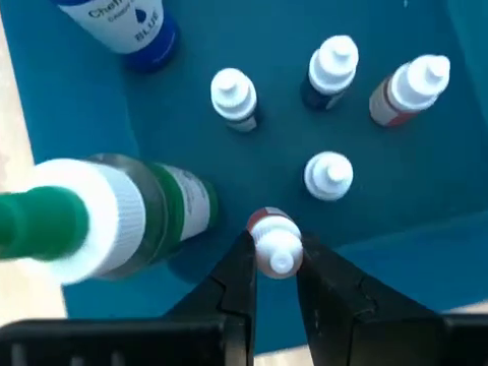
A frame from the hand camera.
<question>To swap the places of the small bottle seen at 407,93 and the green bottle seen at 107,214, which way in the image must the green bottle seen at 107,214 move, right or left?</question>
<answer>right</answer>
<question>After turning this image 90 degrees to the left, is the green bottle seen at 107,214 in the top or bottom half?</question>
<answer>bottom</answer>
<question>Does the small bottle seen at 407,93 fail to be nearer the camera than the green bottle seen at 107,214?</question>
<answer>yes</answer>
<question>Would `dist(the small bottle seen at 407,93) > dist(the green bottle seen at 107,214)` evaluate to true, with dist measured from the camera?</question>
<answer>yes</answer>
